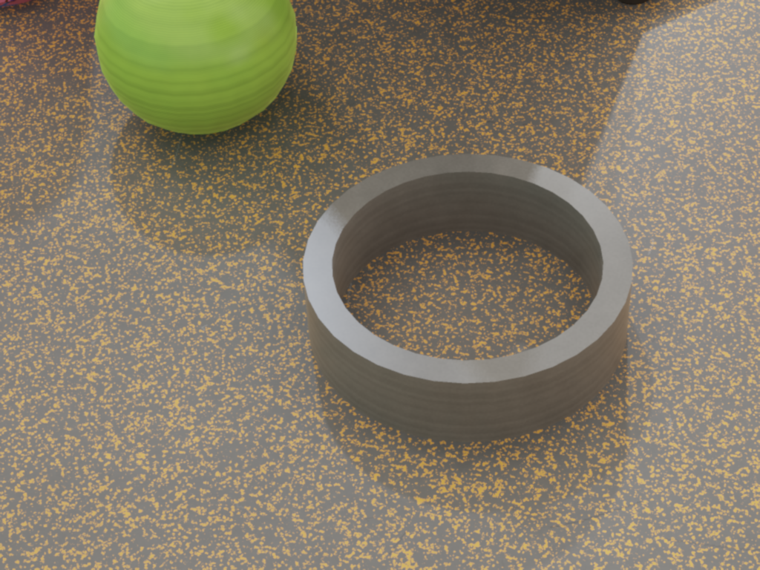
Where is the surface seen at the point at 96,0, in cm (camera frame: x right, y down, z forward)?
(-10.3, -10.3, 61.5)

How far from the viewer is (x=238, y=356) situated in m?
0.487

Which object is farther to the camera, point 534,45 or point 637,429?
point 534,45

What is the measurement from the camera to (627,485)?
0.449 m

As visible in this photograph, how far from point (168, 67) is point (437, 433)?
0.478 ft

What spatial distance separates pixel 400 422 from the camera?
0.463 metres

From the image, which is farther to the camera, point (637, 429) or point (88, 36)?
point (88, 36)

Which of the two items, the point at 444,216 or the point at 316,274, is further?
the point at 444,216

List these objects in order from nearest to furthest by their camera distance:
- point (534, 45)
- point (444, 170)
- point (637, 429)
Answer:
point (637, 429), point (444, 170), point (534, 45)

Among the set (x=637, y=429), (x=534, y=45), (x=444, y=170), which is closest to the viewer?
(x=637, y=429)

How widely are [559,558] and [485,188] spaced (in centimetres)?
12.4

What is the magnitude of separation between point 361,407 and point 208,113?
0.386ft

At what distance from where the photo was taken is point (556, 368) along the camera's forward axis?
44.9 centimetres

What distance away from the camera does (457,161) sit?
0.508 metres

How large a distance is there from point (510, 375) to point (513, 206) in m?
0.080

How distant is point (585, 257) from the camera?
19.55 inches

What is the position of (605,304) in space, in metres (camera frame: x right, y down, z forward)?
(0.061, 0.005, 0.463)

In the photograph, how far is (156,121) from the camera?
1.769 feet

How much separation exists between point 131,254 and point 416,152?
0.322 feet

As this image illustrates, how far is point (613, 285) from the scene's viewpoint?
1.536 feet

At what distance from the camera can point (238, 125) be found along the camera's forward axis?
0.550m

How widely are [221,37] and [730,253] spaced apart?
167mm

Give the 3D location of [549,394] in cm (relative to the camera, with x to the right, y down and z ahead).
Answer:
(4.5, 2.9, 45.5)
